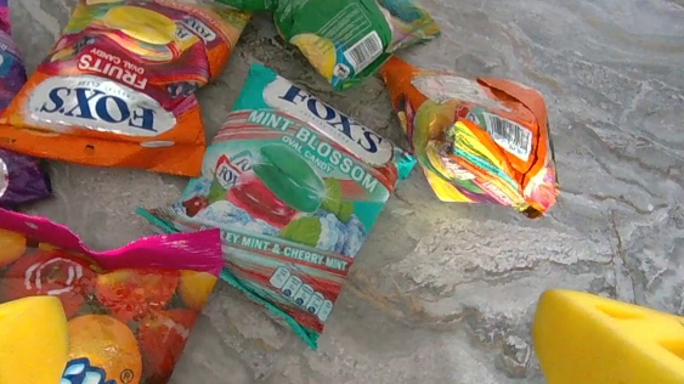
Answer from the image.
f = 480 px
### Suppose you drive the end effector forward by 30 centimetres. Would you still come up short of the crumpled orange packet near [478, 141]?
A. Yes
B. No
B

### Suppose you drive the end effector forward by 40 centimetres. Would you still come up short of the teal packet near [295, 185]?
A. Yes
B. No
B

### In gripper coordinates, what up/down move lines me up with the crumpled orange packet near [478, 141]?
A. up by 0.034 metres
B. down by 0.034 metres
B

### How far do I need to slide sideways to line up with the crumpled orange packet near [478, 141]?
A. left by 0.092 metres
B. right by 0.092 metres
B

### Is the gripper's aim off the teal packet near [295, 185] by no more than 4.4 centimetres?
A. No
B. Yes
A

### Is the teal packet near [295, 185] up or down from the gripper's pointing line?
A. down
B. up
A

